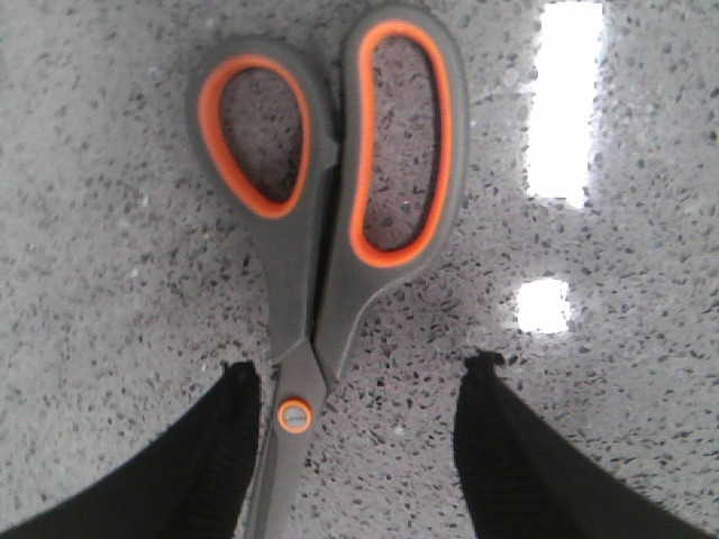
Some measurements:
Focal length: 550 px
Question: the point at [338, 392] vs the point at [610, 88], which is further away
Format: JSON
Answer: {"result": "point at [338, 392]"}

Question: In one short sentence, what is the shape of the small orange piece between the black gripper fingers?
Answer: The small orange piece is round.

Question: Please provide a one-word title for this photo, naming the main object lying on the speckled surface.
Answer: Scissors

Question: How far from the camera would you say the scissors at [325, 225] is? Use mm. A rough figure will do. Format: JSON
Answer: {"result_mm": 158}

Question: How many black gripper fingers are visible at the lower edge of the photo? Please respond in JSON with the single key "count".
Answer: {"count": 2}

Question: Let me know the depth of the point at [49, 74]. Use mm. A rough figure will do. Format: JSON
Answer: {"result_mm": 167}

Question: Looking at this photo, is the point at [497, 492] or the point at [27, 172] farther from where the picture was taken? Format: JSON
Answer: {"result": "point at [27, 172]"}

